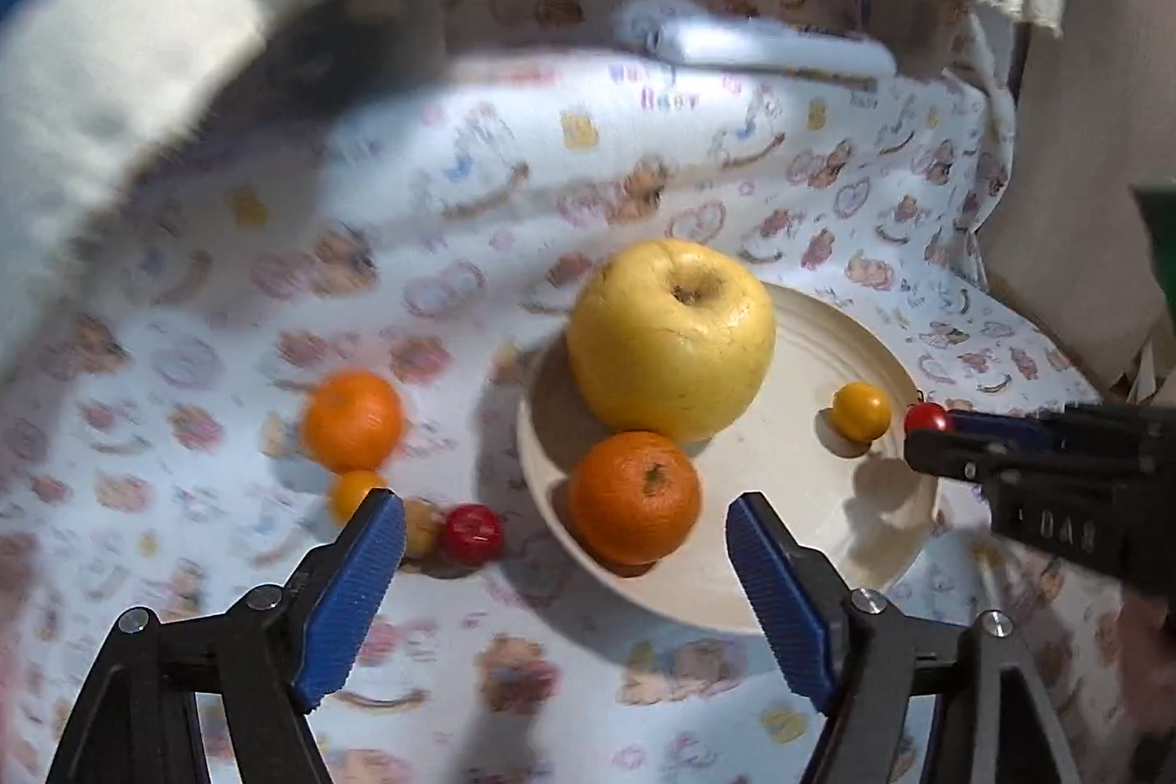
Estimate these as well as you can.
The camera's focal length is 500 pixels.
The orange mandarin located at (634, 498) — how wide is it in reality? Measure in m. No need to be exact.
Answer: About 0.05 meters.
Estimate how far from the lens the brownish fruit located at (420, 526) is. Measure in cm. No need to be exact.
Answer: About 19 centimeters.
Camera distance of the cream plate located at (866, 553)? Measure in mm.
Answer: About 171 millimeters.
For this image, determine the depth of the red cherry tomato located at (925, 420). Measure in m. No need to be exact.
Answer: About 0.17 meters.
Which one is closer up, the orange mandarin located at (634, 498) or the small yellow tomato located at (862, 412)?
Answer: The orange mandarin.
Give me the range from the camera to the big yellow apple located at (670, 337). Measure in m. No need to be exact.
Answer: About 0.18 meters.
